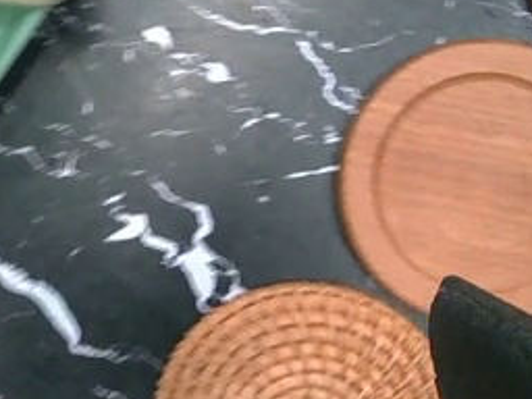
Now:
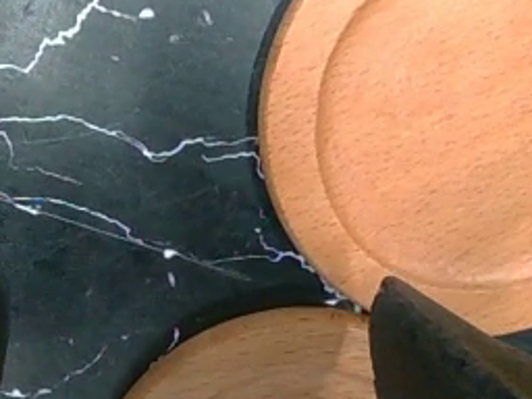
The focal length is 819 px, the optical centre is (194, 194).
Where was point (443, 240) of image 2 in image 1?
out of view
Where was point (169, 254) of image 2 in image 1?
out of view
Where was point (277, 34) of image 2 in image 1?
out of view
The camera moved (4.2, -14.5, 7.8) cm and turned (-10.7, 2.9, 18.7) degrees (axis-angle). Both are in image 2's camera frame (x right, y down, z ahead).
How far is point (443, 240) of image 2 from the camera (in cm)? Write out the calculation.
Match in image 1: out of view, so can't triangulate
Depth ≈ 16.3 cm
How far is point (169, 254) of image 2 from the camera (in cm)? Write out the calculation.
Match in image 1: out of view, so can't triangulate
Depth ≈ 16.6 cm
